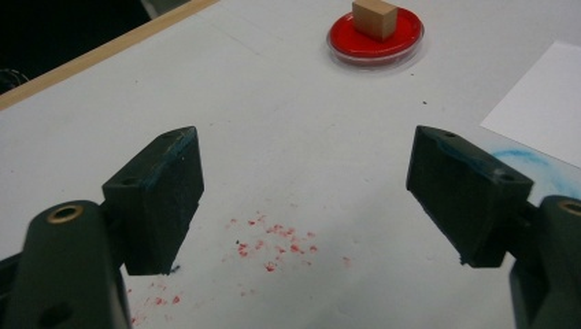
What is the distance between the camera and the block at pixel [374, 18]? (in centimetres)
About 23.0cm
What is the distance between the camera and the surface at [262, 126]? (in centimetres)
About 22.6cm
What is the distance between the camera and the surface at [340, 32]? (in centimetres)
About 26.2cm
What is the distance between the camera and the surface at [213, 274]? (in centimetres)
About 16.3cm
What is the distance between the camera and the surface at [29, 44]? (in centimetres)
About 133.6cm
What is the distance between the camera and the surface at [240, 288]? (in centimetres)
About 15.5cm
